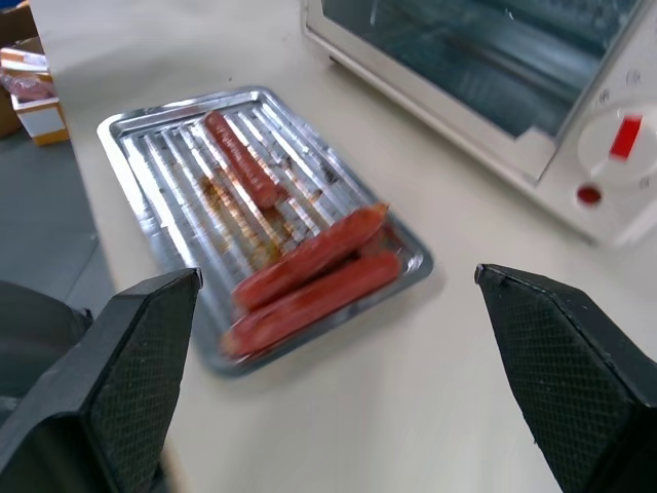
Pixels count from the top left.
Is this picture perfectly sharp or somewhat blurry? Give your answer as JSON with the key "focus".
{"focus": "somewhat blurry"}
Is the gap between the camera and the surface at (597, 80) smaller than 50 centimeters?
yes
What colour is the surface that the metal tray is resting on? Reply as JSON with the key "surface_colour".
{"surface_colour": "white"}
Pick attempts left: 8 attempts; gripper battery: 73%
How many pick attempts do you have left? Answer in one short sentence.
I have 8 pick attempts left.
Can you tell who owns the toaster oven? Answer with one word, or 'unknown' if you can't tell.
Unknown
